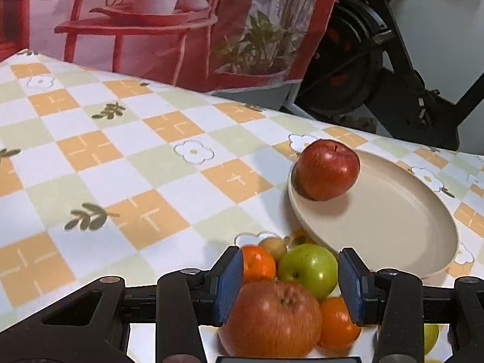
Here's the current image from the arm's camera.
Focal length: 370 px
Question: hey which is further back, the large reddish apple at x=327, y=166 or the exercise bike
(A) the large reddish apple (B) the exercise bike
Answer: (B)

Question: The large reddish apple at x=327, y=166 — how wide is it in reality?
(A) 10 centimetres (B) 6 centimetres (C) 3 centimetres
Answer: (B)

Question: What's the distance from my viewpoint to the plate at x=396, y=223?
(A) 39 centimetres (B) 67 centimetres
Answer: (A)

